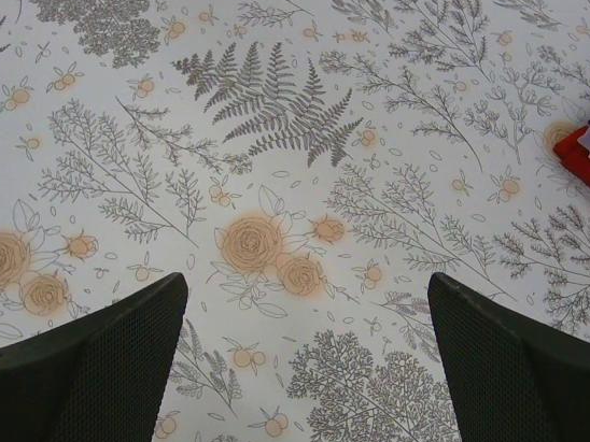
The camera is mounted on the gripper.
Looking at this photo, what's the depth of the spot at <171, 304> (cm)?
13.4 centimeters.
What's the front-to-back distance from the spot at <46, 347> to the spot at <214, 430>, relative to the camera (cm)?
About 18.0 centimeters further away.
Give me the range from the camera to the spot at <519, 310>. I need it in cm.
Looks like 29.2 centimeters.
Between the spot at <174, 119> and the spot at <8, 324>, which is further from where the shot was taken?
The spot at <174, 119>, I'd say.
